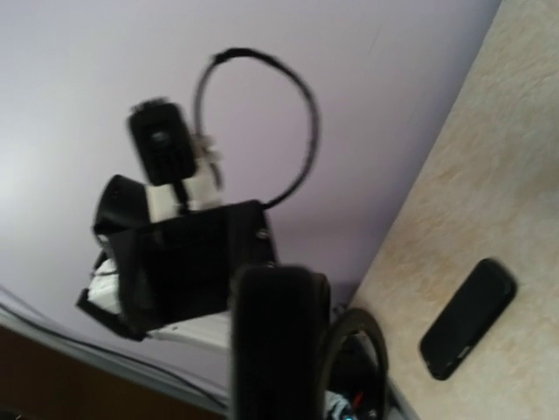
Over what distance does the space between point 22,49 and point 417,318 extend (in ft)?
2.52

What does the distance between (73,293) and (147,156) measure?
0.61m

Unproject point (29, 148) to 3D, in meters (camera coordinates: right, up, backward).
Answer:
(-0.429, 0.108, -0.714)

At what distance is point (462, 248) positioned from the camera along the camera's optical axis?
58.1 centimetres

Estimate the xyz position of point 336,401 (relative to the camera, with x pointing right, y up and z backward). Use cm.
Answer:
(10.2, -31.5, -70.1)

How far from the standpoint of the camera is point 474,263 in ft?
1.78

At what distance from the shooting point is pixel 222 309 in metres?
0.29

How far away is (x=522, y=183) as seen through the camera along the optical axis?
0.52 meters

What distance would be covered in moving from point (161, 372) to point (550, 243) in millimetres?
707

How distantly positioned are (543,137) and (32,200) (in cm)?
80.7

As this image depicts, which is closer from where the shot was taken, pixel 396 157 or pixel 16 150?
pixel 16 150

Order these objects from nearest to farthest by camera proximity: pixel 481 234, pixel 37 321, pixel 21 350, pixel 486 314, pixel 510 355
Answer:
pixel 510 355, pixel 486 314, pixel 481 234, pixel 37 321, pixel 21 350

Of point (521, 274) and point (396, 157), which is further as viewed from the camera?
point (396, 157)

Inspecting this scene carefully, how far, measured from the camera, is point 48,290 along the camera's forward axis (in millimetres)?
773

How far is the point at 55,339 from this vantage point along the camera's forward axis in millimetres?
774

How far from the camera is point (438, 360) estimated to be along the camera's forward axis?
1.667ft

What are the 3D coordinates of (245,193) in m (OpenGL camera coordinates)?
(-0.053, 0.029, -0.796)

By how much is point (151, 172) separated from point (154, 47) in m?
0.53

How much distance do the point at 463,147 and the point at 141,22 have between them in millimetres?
575

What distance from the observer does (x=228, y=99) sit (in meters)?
0.76

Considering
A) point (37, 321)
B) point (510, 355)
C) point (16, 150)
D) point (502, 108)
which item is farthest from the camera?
point (37, 321)

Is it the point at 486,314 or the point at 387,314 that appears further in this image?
the point at 387,314

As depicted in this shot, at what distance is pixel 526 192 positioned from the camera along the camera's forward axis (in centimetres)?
50.5
